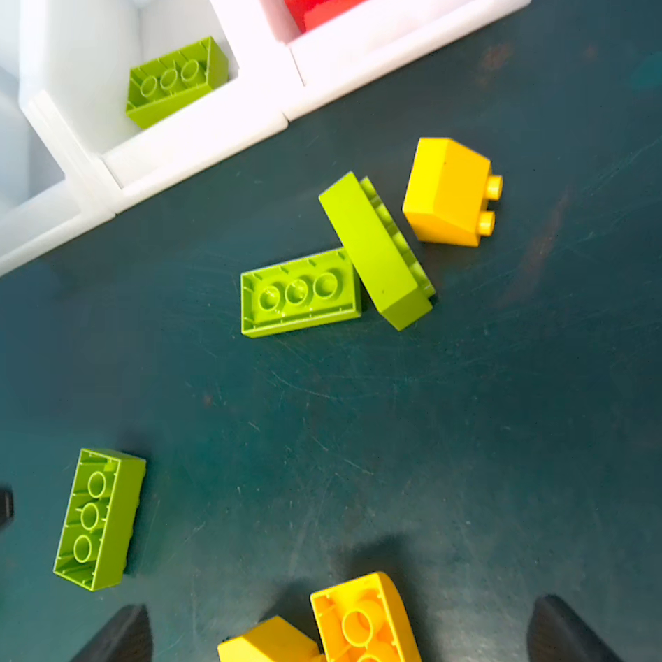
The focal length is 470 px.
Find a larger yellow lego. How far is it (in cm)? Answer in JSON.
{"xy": [451, 186], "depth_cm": 20.2}
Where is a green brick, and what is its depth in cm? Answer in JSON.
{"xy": [106, 486], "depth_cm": 25.8}
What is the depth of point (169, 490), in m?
0.265
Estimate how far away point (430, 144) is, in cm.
20.5
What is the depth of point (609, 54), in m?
0.210
